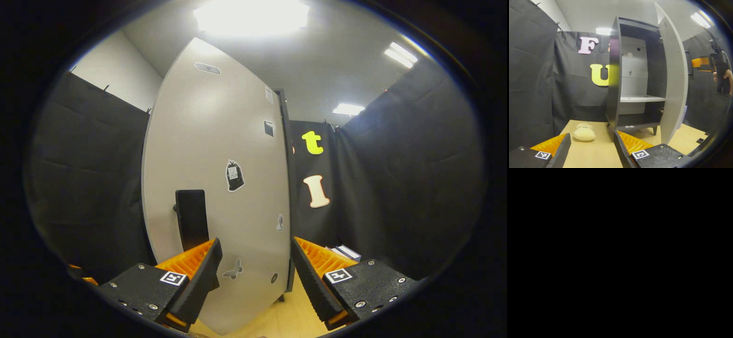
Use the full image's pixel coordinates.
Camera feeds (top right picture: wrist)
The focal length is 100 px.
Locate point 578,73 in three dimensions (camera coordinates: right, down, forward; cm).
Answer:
(-51.8, -15.5, 110.1)

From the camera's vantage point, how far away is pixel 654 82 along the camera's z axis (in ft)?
2.860

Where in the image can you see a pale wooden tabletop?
(592, 162)

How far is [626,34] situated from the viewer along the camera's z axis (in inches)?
33.95

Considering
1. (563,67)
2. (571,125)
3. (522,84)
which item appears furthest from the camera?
(563,67)

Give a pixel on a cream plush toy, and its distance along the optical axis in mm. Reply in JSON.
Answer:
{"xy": [584, 133], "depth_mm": 527}

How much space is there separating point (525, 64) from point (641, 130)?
4.231ft

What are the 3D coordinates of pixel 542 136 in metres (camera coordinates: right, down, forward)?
(-0.773, 0.689, 0.626)

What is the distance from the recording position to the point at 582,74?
1118 millimetres

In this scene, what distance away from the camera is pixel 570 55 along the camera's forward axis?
111.7 cm

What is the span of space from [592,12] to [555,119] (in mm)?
3043

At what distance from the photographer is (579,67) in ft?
3.686

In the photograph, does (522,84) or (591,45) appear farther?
(591,45)

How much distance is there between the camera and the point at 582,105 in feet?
3.409

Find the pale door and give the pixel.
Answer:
[674, 76]

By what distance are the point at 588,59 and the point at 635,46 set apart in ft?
2.218

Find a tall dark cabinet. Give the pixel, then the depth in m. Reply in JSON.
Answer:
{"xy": [614, 73], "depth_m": 0.711}

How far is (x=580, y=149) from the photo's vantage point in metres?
0.422

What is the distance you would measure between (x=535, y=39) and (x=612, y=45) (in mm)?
824

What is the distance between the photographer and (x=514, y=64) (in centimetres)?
37.5

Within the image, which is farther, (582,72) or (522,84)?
(582,72)
